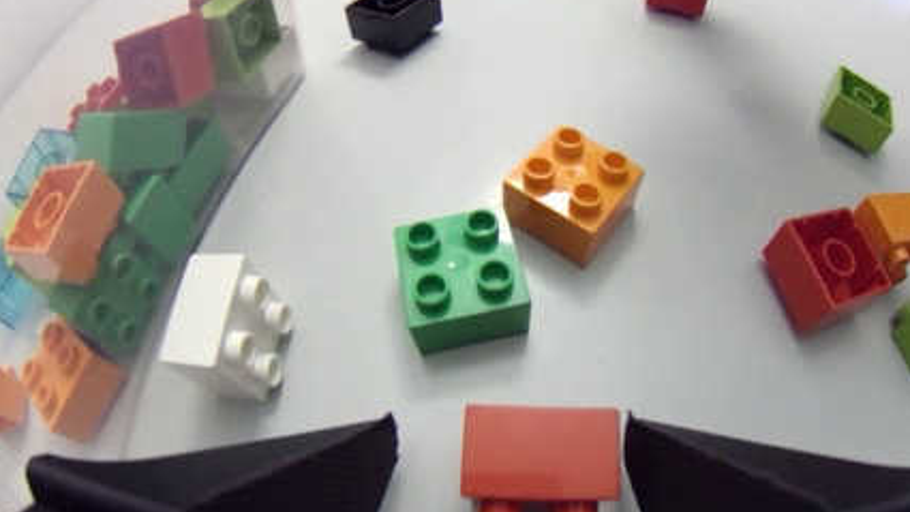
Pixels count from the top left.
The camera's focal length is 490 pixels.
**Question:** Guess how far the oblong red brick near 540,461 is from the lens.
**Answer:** roughly 3.6 in

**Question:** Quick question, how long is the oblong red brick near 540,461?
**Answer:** roughly 1.2 in

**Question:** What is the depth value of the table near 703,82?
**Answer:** roughly 7.5 in

